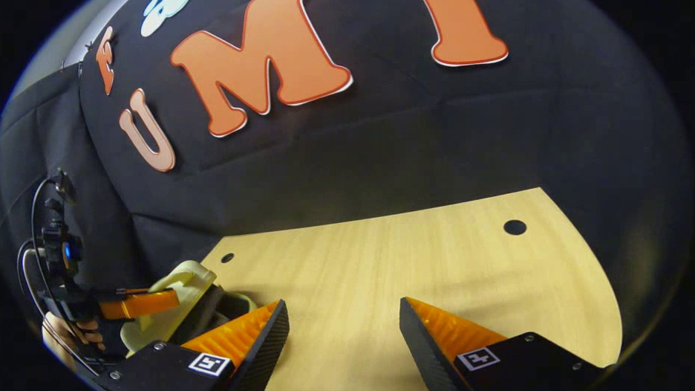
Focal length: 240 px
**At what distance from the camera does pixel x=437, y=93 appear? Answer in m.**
Around 0.394 metres.

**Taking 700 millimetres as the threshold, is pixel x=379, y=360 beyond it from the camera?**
No.

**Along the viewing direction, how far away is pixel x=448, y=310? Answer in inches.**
Around 13.6 inches.

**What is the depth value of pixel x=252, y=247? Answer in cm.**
Around 71.1 centimetres.

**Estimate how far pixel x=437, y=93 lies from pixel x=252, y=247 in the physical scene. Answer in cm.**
Around 70.3 centimetres.

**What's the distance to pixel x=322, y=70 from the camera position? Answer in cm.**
Around 37.9 centimetres.

